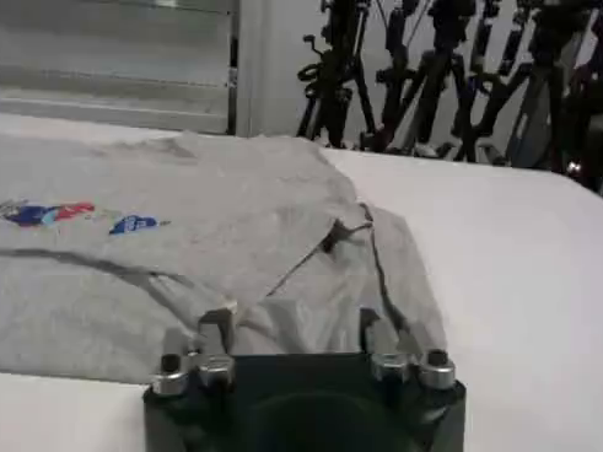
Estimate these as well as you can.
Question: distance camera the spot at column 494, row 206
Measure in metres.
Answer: It's about 0.431 m away.

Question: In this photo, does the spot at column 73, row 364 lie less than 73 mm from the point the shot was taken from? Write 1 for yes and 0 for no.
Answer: 0

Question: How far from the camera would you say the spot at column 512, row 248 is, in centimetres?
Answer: Close to 35.1 cm.

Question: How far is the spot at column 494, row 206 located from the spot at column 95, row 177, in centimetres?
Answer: Estimated: 39.3 cm.

